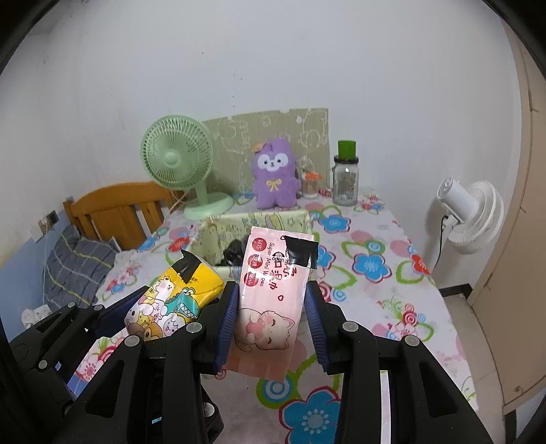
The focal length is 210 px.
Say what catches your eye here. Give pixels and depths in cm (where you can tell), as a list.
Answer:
- yellow pack (171,301): 11.3 cm
- white fan (471,212)
- floral cloth (375,273): 35.2 cm

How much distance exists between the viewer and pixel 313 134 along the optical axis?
24.28 inches

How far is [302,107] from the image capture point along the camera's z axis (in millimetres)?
572

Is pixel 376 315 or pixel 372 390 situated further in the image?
pixel 376 315

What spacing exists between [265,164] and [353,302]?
45.3 centimetres

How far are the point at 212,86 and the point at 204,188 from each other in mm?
351

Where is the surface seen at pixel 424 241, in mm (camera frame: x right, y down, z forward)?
(693, 32, 769)

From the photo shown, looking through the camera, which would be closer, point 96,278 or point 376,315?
point 376,315

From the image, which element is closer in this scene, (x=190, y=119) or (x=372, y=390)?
(x=372, y=390)

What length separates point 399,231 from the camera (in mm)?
450

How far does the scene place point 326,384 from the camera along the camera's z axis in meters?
0.205

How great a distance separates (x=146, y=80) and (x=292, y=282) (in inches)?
34.32

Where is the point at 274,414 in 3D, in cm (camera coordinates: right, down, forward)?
(0.3, 21.1, 17.9)

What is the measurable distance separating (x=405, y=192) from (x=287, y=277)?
76.8 centimetres

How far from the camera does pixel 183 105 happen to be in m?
0.587

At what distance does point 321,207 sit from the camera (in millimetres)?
592

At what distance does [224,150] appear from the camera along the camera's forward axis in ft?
2.217

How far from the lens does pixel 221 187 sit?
0.753 meters
